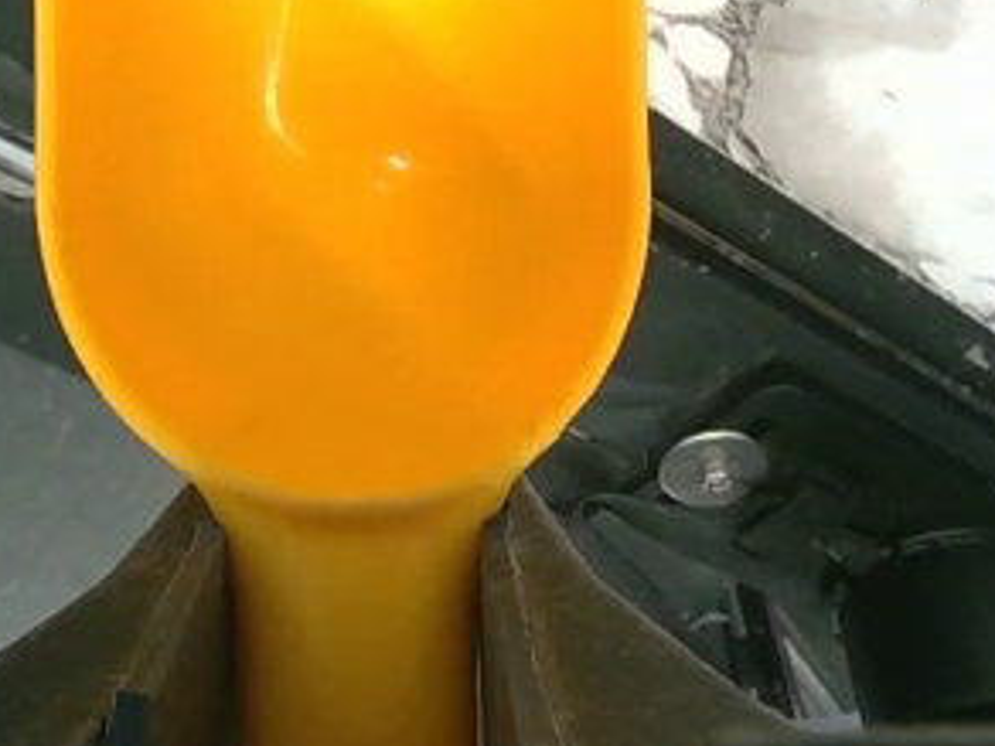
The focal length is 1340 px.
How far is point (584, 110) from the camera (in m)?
0.13
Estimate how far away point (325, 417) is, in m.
0.12
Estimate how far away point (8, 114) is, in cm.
30.3
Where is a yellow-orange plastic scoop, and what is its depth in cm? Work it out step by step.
Pixel: (342, 161)
Edges: (63, 306), (628, 306)
Size in pixels = 628 − 63 = 565 px
Actual size ≈ 5.3 cm
Depth = focal length × actual size ÷ size in pixels = 1340 × 5.3 ÷ 565 = 12.6 cm
